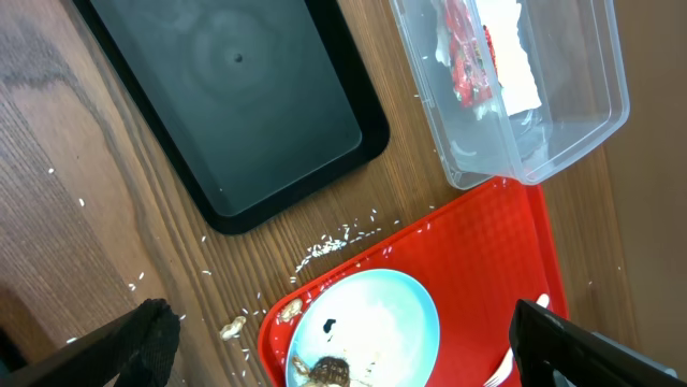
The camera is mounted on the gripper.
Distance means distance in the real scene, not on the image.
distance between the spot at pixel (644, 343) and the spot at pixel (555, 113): 508 mm
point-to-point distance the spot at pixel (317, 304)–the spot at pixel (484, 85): 269 mm
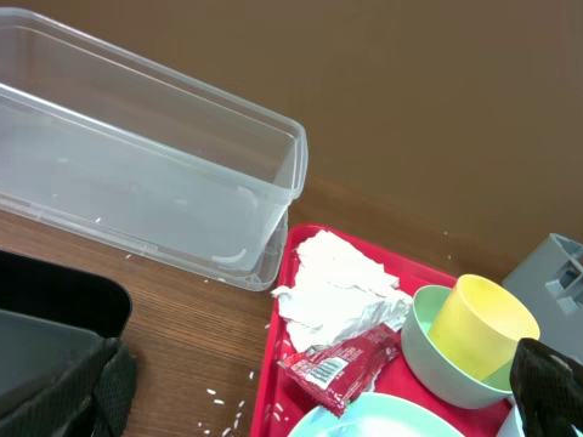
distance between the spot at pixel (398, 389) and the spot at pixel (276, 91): 421 mm
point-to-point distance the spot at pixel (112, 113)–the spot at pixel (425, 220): 485 mm
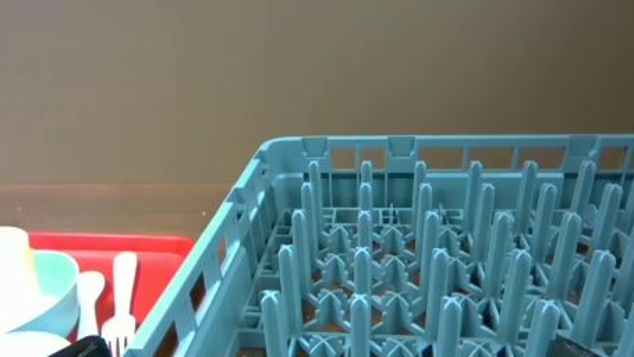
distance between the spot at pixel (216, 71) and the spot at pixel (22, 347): 392 mm
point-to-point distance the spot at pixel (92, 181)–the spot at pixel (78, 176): 22 mm
